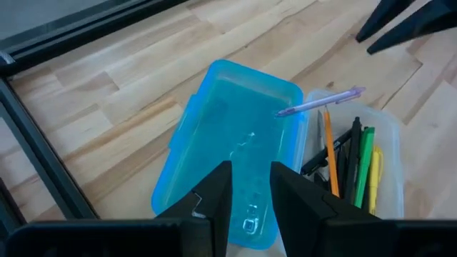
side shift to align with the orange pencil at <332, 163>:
11.8 cm right
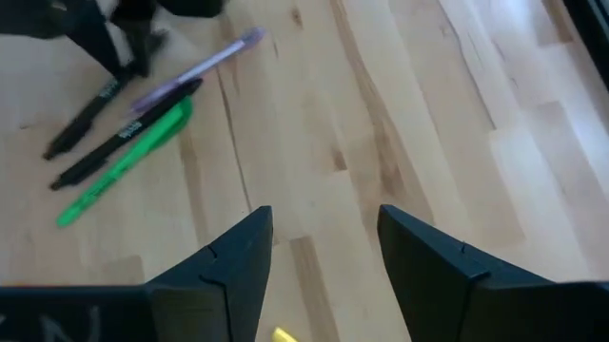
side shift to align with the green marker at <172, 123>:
11.7 cm left
